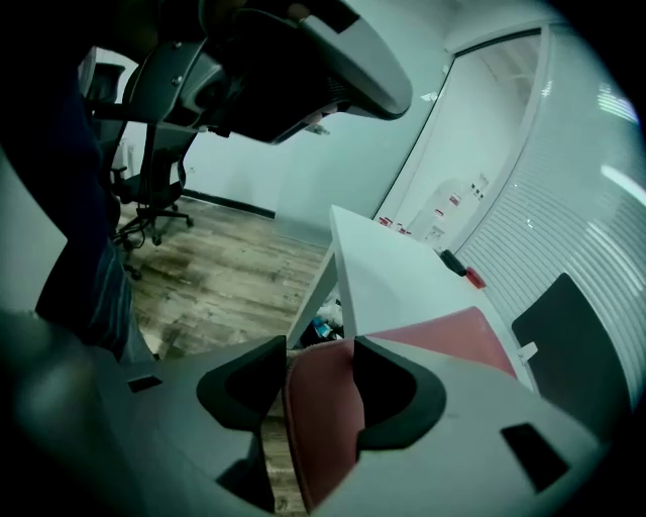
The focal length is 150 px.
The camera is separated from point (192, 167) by 1.217 m.
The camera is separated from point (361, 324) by 0.140 m.
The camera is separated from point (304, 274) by 1.255 m.
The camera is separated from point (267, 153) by 1.208 m.
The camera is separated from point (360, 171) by 1.191 m.
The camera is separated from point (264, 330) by 0.806 m.
